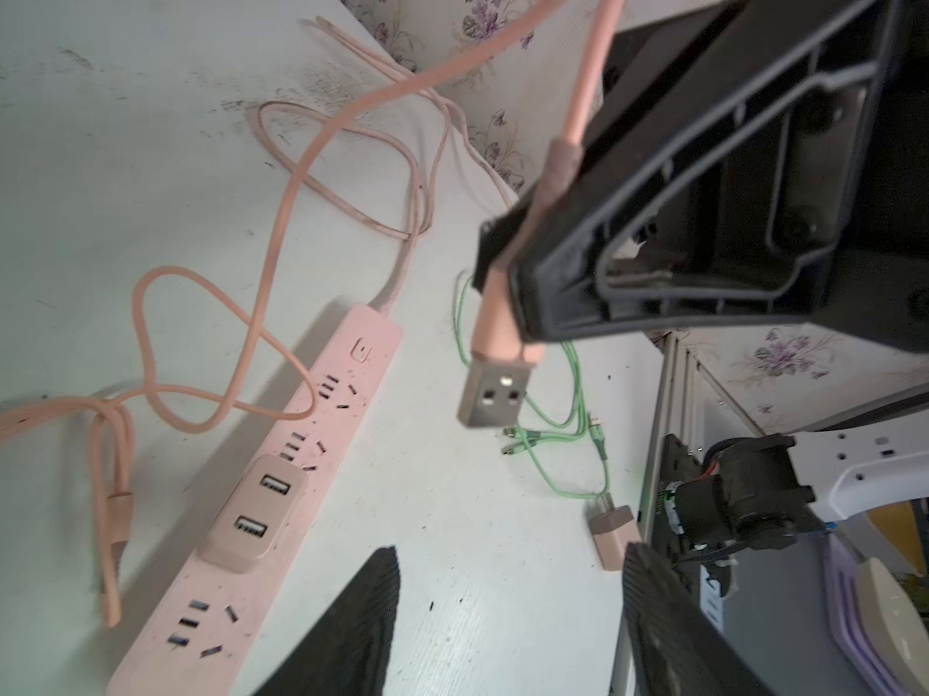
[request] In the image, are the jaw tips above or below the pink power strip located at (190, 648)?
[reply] above
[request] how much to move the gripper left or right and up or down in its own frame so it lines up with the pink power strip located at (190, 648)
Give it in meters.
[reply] 0.144m left, 0.104m down
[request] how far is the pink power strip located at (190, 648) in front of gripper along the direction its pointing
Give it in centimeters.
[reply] 3.5cm
